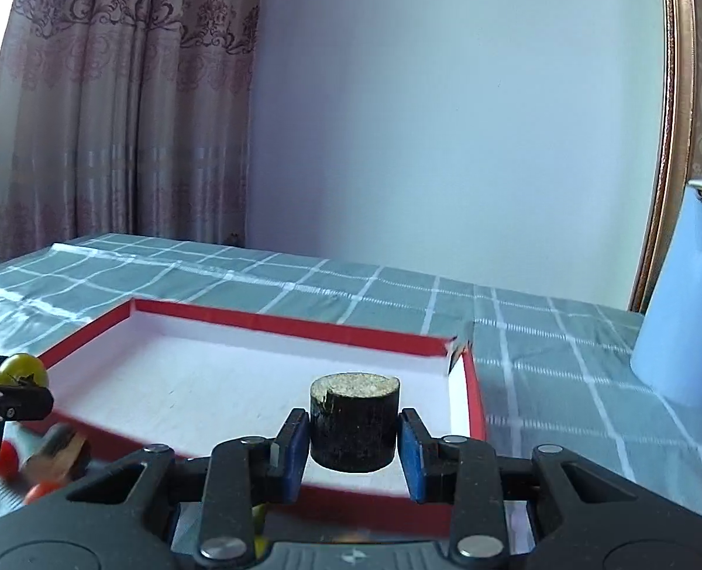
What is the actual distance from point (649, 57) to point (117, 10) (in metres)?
1.28

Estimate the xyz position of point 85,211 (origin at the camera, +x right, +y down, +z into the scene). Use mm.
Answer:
(-648, -189, 920)

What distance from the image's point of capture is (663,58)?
74.9 centimetres

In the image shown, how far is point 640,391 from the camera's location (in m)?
0.37

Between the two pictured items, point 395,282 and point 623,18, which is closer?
point 395,282

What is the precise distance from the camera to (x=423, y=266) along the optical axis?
1.21 meters

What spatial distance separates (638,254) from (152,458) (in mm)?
1108

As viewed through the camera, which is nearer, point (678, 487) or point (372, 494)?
point (372, 494)

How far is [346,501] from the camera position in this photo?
19.4 centimetres

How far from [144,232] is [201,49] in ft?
1.93

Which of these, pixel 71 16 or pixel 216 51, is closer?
pixel 71 16

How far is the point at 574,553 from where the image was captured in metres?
0.05

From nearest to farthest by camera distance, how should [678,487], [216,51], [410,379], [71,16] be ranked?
[678,487] → [410,379] → [71,16] → [216,51]

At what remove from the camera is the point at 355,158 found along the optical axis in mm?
1230

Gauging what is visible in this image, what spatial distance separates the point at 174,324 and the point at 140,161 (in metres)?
0.86

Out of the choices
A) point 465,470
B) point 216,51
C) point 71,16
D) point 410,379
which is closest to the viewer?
point 465,470

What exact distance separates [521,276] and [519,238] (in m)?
0.10

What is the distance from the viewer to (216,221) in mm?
1399

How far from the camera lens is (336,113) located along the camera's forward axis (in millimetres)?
1225

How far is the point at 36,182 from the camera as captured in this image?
850 mm

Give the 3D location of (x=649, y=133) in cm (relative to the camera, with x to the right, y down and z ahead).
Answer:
(70.7, -37.6, 82.1)

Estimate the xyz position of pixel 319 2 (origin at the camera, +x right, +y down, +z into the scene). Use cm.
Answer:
(-9.8, -88.7, 115.8)

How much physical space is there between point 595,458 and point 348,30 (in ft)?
4.13
